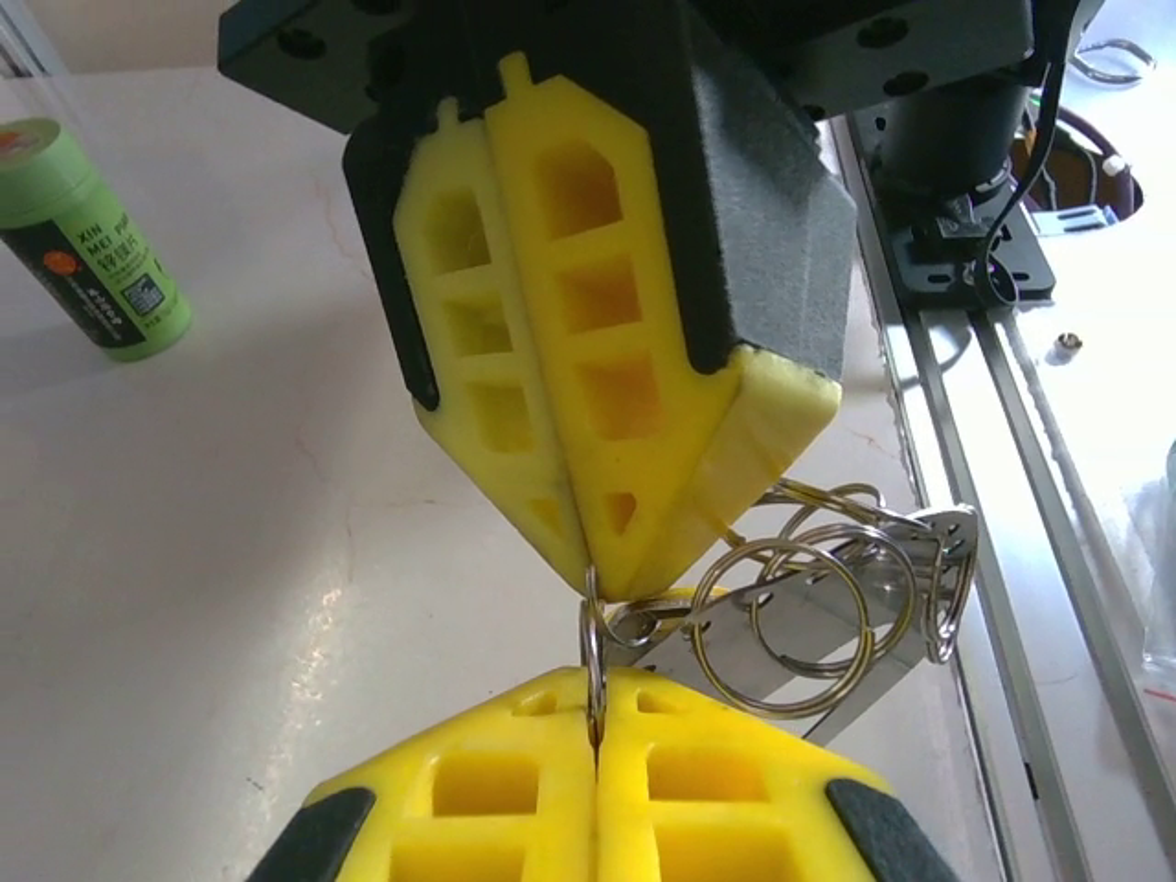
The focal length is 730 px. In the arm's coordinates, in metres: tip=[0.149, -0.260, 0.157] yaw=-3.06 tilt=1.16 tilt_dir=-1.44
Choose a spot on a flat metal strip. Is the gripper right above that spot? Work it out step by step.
Flat metal strip: pixel (836, 618)
Spot straight below the gripper: below the image
Error right in the image ≈ 0.038 m
Error up in the image ≈ 0.023 m
Image right, in the arm's axes = (cos(yaw), sin(yaw)) = (cos(-3.06), sin(-3.06)) = (-0.997, -0.082)
Image up, in the arm's axes = (-sin(yaw), cos(yaw)) = (0.082, -0.997)
Move = error right * image right + error up * image up = 0.038 * (-0.997, -0.082) + 0.023 * (0.082, -0.997) = (-0.036, -0.026) m
Goal = tip + move = (0.149, -0.260) + (-0.036, -0.026) = (0.113, -0.286) m
Distance to move = sqrt((-0.036)^2 + (-0.026)^2) = 0.044 m
Lined up (within 0.02 m)? 0.044 >= 0.02, so no
